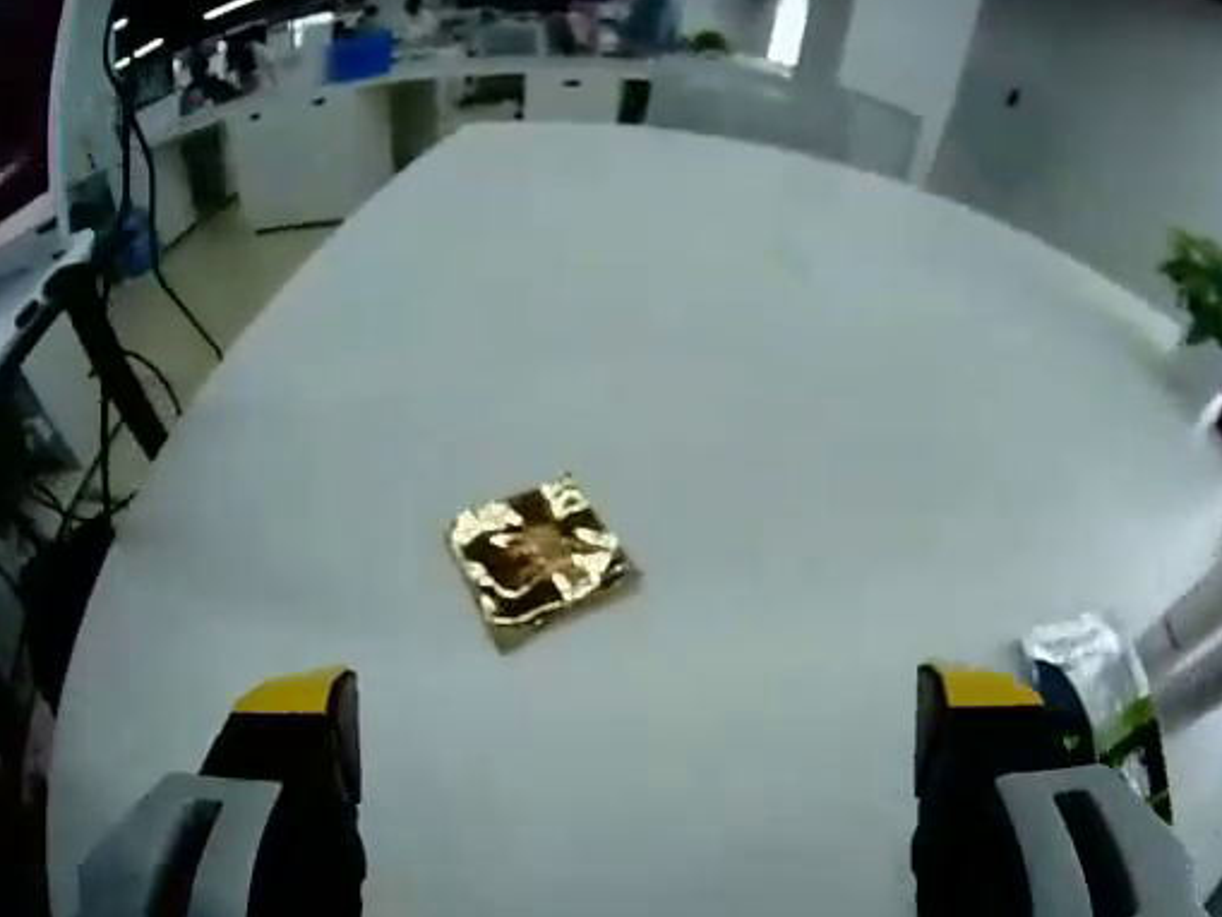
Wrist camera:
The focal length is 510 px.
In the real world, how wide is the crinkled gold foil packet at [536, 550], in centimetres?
6.1 cm.

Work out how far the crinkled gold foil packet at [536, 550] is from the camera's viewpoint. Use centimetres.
20.2 cm.

